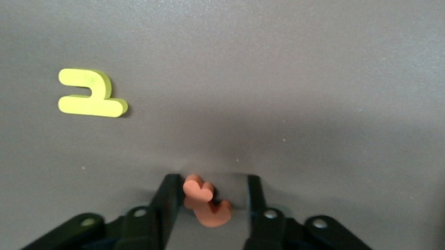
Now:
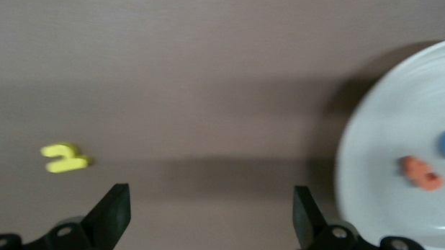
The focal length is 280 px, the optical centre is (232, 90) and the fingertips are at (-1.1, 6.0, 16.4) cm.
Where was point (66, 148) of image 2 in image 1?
[101, 80]
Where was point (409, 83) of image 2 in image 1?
out of view
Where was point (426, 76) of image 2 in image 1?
out of view
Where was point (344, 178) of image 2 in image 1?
out of view
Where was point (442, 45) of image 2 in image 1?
out of view
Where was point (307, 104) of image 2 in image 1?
out of view
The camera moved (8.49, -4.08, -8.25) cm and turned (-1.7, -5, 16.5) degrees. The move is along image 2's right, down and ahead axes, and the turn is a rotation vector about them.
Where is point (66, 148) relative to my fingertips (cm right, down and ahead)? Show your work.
Match in image 1: (101, 80)
Lens distortion: small
With the camera's turn undone = (101, 80) rotated by (1.7, 5, -16.5) degrees = (131, 105)
Shift in x = 131 - 66 = 65 px
Pixels from centre = 131 - 232 = -101 px
Depth = (focal length × move right - pixels from centre × move ahead) / shift = (280 × 8.49 - (-101) × (-8.25)) / 65 = (2377.2 - 833.25) / 65 = 1543.95 / 65 = 23.8 cm
Right of the camera = (x - centre x) × depth / focal length = (66 - 232) × 23.8 / 280 = -14.1 cm
Down from the camera = (y - centre y) × depth / focal length = (148 - 90) × 23.8 / 280 = 4.9 cm
Offset = (right, down, depth) - fingertips = (-14.1, 4.9, 23.8) - (-1.1, 6.0, 16.4) = (-13.0, -1.1, 7.4) cm
Is that point where the fingertips would close? no
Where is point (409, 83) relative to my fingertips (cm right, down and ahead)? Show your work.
Match in image 1: out of view, so can't triangulate
Estimated depth ≈ 20.8 cm
Right of the camera ≈ 13.3 cm
Down from the camera ≈ -0.5 cm
Offset = (right, down, depth) - fingertips = (13.3, -0.5, 20.8) - (-1.1, 6.0, 16.4) = (14.4, -6.5, 4.4) cm
Is that point where the fingertips would close? no
